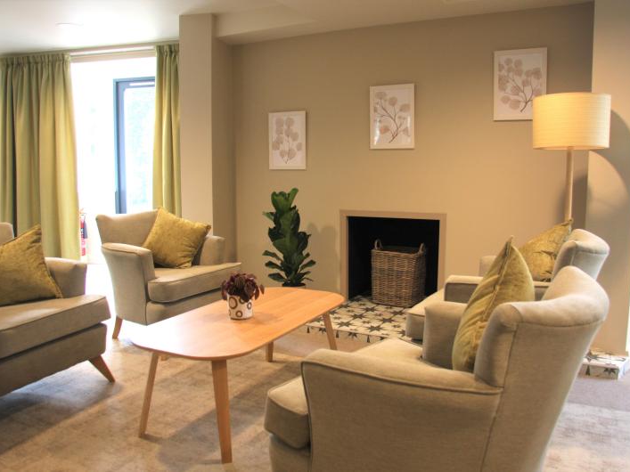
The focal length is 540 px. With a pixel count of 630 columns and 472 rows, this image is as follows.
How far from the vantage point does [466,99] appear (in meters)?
4.12

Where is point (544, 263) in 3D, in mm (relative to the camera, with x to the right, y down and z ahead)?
(1181, 140, 2752)

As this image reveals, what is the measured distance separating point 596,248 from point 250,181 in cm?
343

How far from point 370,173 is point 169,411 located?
8.53 feet

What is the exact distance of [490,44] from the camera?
158 inches

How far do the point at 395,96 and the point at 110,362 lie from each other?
2887 millimetres

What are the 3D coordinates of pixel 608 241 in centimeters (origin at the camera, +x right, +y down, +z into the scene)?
(181, 4, 331)

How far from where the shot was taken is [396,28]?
4322 millimetres

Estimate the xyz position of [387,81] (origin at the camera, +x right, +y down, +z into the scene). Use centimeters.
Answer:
(59, -127, 440)

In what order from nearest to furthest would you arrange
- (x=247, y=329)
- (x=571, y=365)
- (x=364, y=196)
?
(x=571, y=365), (x=247, y=329), (x=364, y=196)

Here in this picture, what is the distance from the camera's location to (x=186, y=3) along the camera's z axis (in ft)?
14.4

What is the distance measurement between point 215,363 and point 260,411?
2.01 ft

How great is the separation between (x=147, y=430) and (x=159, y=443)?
151mm

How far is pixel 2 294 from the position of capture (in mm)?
2887

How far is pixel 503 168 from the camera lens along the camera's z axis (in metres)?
4.05

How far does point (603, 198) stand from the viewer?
3287 mm

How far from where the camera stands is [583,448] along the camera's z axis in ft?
7.73

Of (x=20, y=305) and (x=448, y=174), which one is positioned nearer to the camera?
(x=20, y=305)

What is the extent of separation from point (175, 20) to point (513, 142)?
123 inches

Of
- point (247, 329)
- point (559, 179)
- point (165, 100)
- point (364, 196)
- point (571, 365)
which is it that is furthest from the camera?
point (165, 100)

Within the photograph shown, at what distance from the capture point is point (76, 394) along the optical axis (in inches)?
116

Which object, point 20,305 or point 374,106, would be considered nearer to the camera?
point 20,305

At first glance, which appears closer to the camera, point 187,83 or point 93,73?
point 187,83
